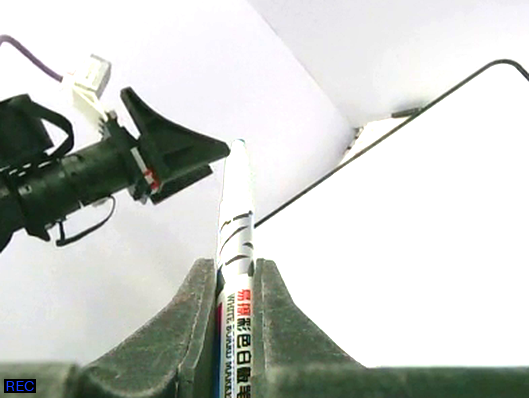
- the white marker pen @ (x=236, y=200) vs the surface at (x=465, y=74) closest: the white marker pen @ (x=236, y=200)
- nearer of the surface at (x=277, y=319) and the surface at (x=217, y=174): the surface at (x=277, y=319)
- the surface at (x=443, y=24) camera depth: 0.79 metres
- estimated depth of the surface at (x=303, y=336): 0.09 metres
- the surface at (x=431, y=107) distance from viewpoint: 0.60 metres
